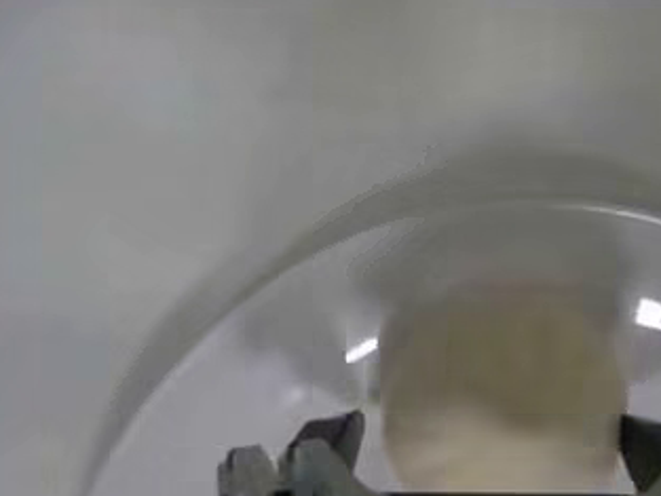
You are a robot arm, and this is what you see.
1. Give me the range from the camera to the point at 598,229. I need it in cm.
About 22.9 centimeters from the camera.
2. Estimate the camera's range to the point at 326,298. I need it in cm.
The point at 326,298 sits about 23.9 centimeters away.
3. Give me the direct distance from the point at 326,298 to the point at 598,229. I need it in cm.
Roughly 9.7 centimeters.
4. Please determine how far apart the point at 41,494 and the point at 269,250 are. I need it in cm.
Approximately 11.8 centimeters.
5. In the actual world, the point at 127,456 is how far from the point at 351,313 (cm)?
It comes to 8.7 centimeters.
